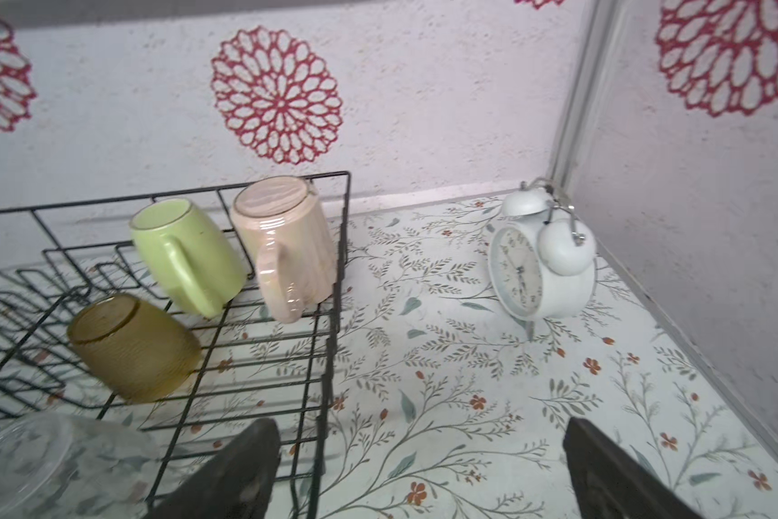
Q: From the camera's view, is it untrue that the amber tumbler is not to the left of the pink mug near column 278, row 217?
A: Yes
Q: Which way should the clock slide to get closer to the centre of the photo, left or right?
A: Left
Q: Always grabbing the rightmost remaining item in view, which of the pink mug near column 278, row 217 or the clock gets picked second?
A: The pink mug
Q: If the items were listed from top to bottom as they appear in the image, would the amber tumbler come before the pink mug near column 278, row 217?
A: No
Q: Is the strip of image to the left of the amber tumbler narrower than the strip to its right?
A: Yes
